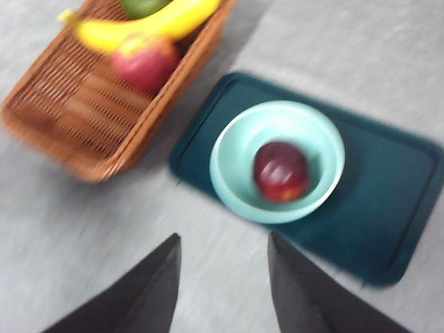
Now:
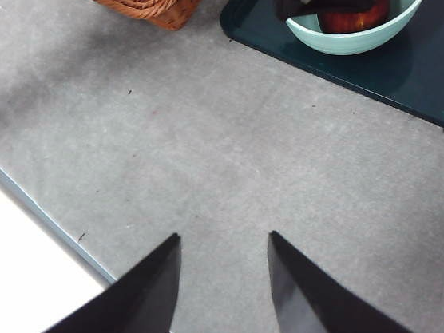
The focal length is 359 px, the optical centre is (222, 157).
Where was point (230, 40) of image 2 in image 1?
[179, 182]
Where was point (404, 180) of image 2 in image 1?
out of view
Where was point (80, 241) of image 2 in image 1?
out of view
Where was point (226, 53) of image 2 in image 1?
[175, 197]
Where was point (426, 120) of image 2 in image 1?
[348, 275]
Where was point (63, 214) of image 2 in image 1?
out of view
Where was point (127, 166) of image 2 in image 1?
hidden
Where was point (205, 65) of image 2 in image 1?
[155, 208]
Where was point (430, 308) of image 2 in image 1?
out of view
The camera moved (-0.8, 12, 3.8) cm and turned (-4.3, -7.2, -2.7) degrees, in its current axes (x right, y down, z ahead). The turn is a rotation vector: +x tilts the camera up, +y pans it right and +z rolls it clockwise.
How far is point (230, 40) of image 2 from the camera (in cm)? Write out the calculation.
In image 1: (179, 182)
Lens distortion: small
With the camera's turn undone = (179, 182) rotated by (4.3, 7.2, 2.7) degrees = (224, 154)
Parallax in y = 154 − 40 = 114 px
Pixels from centre = 154 − 157 = -3 px
Depth = (focal length × move down − pixels from centre × move ahead) ÷ parallax = (359 × 12 − (-3) × 3.8) ÷ 114 = (4308 − (-11.4)) ÷ 114 = 4319.4 ÷ 114 = 37.9 cm
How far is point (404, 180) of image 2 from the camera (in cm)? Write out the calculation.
In image 1: out of view, so can't triangulate
Depth by eye ≈ 27.7 cm
